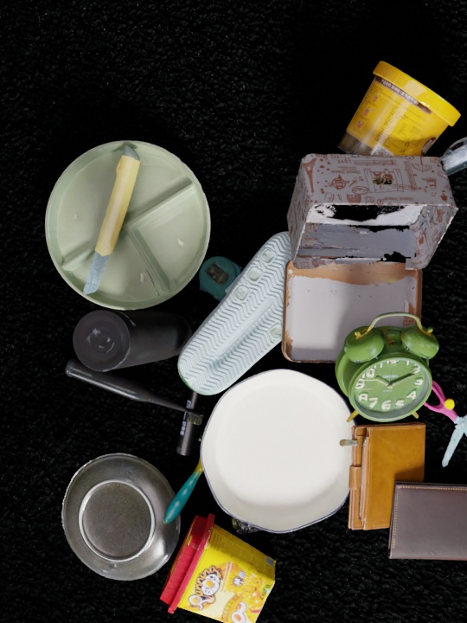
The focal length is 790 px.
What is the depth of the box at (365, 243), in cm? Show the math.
Edges: (329, 154), (329, 363)
Actual size across the view ≈ 25.6 cm
Size in the image = 363 − 154 = 209 px
Distance = focal length × actual size / size in the image = 790 × 25.6 / 209 = 96.8 cm
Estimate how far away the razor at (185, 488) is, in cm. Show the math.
Edges: (202, 464), (164, 523)
Actual size across the view ≈ 9.6 cm
Size in the image = √((202 − 164)² + (523 − 464)²) = 70 px
Distance = focal length × actual size / size in the image = 790 × 9.6 / 70 = 108.3 cm
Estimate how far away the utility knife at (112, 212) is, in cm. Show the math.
Edges: (133, 147), (92, 294)
Actual size across the view ≈ 20.4 cm
Size in the image = √((133 − 92)² + (294 − 147)²) = 153 px
Distance = focal length × actual size / size in the image = 790 × 20.4 / 153 = 105.3 cm
